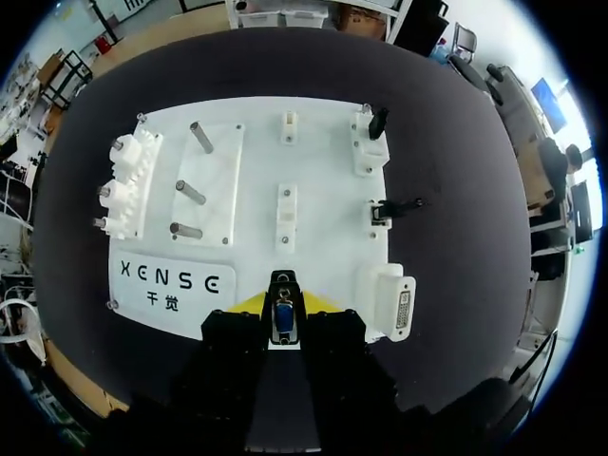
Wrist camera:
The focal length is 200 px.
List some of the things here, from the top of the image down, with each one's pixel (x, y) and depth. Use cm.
metal peg: [196, 128], 13.1 cm
white plastic block: [289, 131], 17.7 cm
white plastic block: [370, 156], 16.4 cm
white plastic block: [215, 175], 16.9 cm
metal peg: [181, 186], 12.2 cm
white plastic block: [287, 197], 17.3 cm
white task board: [298, 200], 17.5 cm
metal peg: [179, 229], 11.9 cm
white plastic block: [384, 297], 12.2 cm

